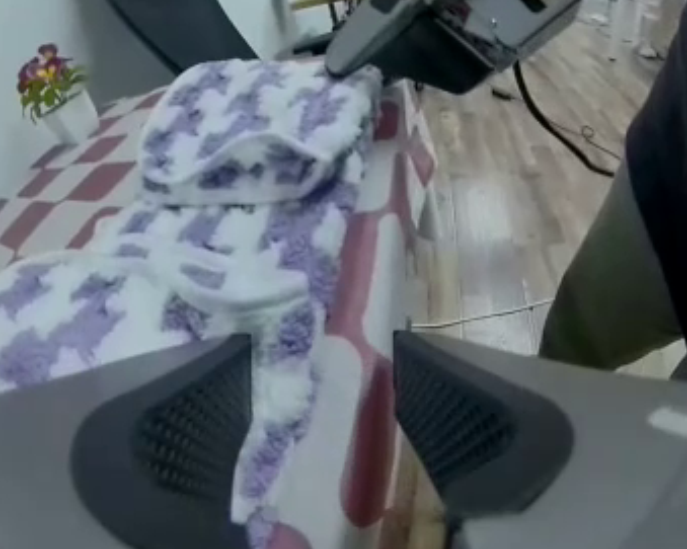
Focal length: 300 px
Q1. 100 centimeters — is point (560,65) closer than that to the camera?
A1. Nope

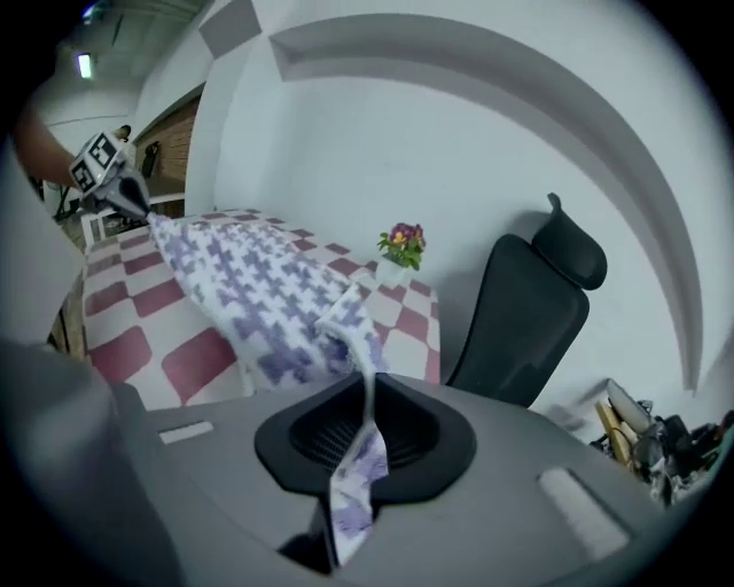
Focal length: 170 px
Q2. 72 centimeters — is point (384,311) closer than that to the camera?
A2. Yep

